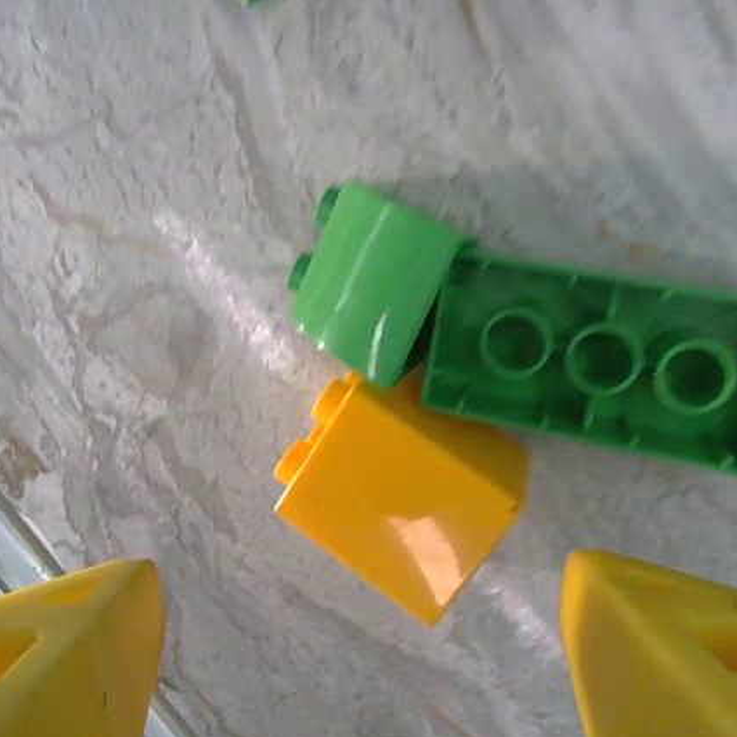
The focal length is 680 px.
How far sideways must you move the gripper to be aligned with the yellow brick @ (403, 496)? 0.3 inches to the right
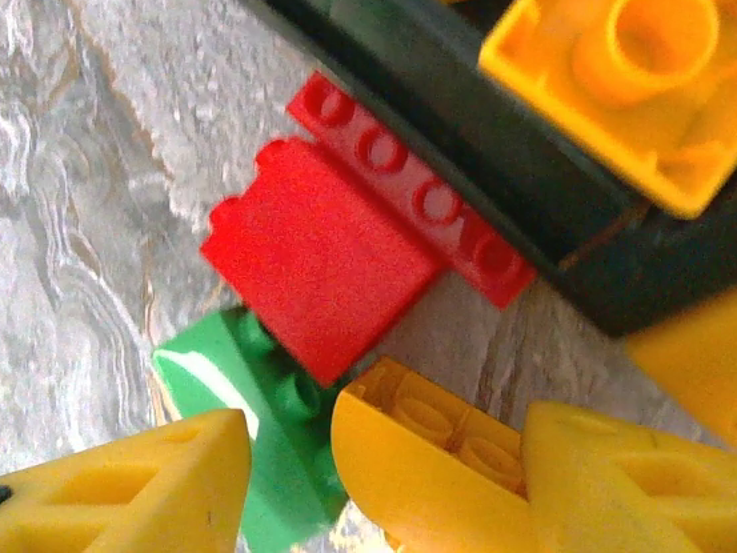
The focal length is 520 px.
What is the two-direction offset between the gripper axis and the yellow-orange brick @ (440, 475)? 0.4 inches to the right, 0.1 inches down
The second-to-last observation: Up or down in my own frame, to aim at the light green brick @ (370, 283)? up
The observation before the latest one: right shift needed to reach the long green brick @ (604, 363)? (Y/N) Y
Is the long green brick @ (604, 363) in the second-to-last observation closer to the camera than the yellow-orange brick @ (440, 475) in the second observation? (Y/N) N
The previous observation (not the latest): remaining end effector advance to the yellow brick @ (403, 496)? 1.2 inches
